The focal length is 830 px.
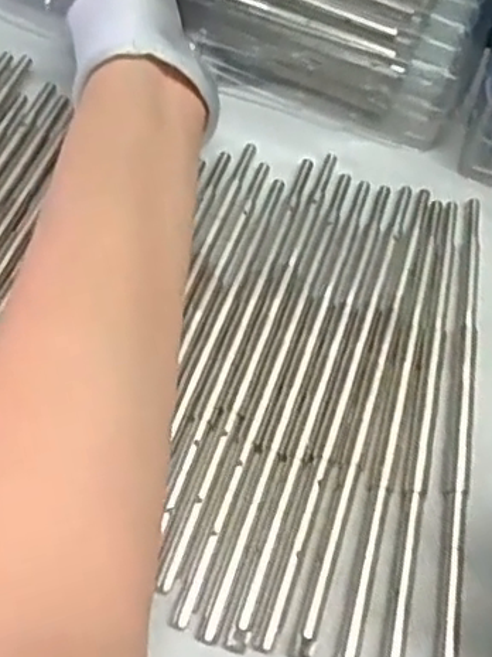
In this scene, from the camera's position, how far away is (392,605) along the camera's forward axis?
12.43 inches

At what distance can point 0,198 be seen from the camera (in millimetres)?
384

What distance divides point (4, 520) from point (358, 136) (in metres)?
0.259

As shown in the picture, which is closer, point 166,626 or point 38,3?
point 166,626

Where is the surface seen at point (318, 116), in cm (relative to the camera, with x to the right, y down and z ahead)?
(3.7, -10.7, 41.1)

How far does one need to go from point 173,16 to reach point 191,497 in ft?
0.655

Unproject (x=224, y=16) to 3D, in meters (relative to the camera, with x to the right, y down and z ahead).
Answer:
(-0.011, -0.152, 0.392)

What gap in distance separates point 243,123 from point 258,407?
14.8cm

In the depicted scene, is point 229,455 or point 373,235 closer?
point 229,455

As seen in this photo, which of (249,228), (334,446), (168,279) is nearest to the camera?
(168,279)

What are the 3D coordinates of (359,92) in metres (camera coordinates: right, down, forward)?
(0.056, -0.116, 0.399)

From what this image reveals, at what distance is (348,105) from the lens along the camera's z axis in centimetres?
40.8

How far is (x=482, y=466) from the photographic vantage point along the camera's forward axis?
1.117ft

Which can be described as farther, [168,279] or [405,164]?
[405,164]

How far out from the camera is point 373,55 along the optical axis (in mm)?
388

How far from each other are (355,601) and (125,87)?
0.699 ft

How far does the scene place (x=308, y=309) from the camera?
367mm

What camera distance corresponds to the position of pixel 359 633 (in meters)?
0.311

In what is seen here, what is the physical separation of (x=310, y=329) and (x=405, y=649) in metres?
0.129

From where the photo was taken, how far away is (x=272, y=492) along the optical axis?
0.331 metres

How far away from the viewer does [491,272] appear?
0.380 m

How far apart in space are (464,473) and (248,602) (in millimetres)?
99

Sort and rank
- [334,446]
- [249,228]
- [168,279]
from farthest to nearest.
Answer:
[249,228] → [334,446] → [168,279]
